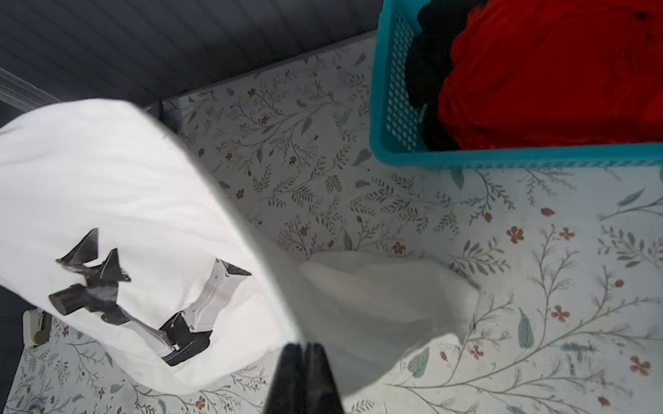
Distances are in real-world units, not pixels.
- distance the spot at (544,138) to the spot at (236,119): 484 mm
- est. distance the spot at (595,360) to the spot at (339,241): 279 mm
- the spot at (343,42) vs the spot at (339,241) nearer: the spot at (339,241)
